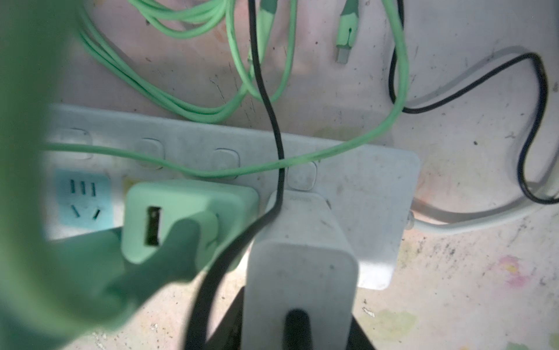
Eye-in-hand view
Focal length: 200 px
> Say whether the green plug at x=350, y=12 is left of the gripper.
No
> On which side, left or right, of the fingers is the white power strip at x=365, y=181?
right
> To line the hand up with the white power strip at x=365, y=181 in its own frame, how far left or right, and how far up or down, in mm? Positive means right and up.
[45, 41]
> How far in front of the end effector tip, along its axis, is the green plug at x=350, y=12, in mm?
80
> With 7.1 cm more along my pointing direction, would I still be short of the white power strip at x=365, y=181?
No
